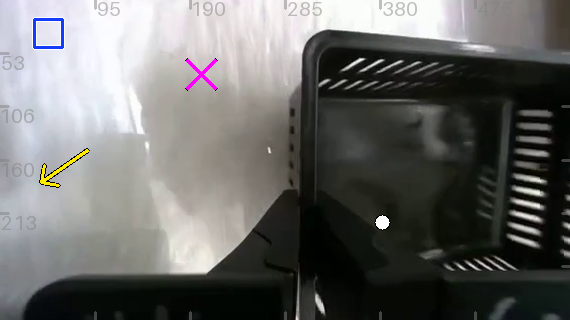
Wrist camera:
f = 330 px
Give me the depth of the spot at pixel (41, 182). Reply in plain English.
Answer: The camera is 13.7 cm from the spot at pixel (41, 182).
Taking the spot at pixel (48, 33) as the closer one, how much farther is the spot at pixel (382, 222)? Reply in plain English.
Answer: Around 5.0 cm deeper.
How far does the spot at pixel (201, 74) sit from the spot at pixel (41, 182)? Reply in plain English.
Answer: The distance is about 8.2 cm.
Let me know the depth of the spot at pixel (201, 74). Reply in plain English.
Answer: It's 14.7 cm away.
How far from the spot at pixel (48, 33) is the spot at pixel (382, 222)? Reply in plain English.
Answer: It's about 17.9 cm.
